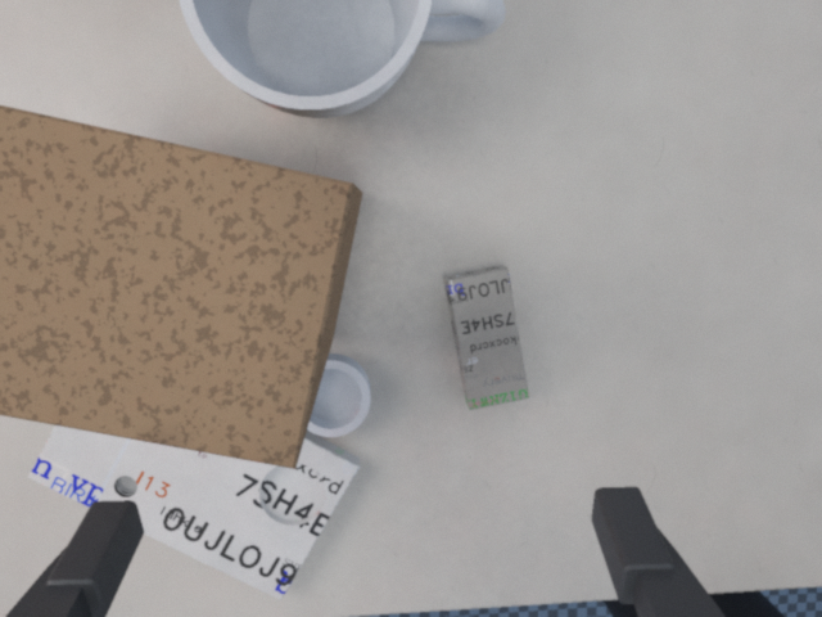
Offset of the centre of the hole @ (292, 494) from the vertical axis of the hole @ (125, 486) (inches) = 3.0
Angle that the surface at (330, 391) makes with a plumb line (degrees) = 90
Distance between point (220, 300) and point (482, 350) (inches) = 6.7
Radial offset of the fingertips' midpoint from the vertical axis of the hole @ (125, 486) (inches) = 5.2
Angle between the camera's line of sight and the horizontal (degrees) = 81
